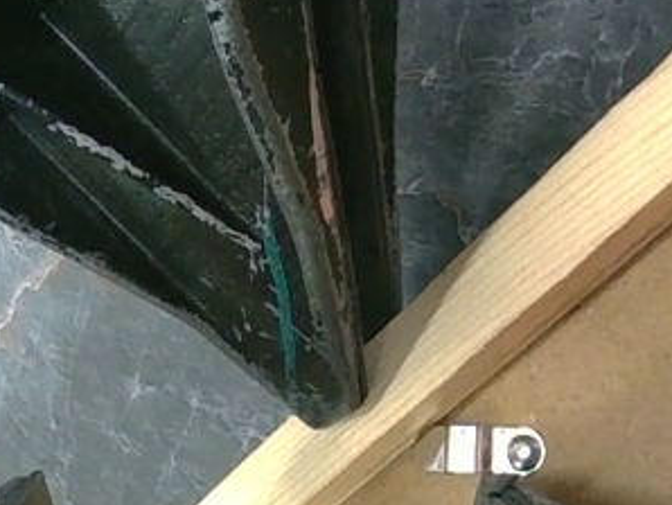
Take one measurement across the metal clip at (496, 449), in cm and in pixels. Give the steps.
Actual size: about 1.7 cm
Edge pixels: (438, 449), (544, 449)
Size in the image = 544 - 438 = 106 px
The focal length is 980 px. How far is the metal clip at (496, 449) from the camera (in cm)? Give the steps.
Distance from the camera = focal length * actual size / size in the image = 980 * 1.7 / 106 = 15.7 cm
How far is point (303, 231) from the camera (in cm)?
13.3
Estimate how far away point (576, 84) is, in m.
0.160
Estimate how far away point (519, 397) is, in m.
0.152
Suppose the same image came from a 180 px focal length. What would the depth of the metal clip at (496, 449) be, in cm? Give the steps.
Distance from the camera = focal length * actual size / size in the image = 180 * 1.7 / 106 = 2.9 cm
